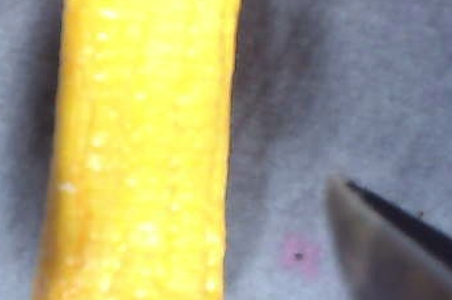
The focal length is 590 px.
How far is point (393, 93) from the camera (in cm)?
15.0
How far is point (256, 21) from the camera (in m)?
0.150
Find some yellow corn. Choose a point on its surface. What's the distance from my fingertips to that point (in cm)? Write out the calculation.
Where the fingertips would meet: pixel (166, 213), depth ≈ 12.3 cm
Yellow corn: pixel (132, 243), depth ≈ 11.5 cm
Ahead = object depth - fingertip depth = 11.5 - 12.3 = -0.8 cm
Right of the fingertips ≈ -0.7 cm
Down from the fingertips ≈ 0.4 cm
Straight-line distance = √(ahead² + right² + down²) = √((-0.8)² + (-0.7)² + 0.4²) = 1.1 cm
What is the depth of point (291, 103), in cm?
15.0
